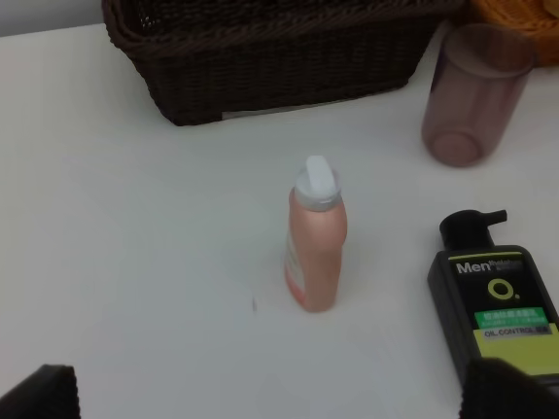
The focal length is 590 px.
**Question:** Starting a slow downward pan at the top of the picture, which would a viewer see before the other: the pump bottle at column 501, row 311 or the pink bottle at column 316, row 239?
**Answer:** the pink bottle

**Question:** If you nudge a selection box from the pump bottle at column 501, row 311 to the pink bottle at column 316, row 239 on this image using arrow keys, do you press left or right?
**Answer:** left

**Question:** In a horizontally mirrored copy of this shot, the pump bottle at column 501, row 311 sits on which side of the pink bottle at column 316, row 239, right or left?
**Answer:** left

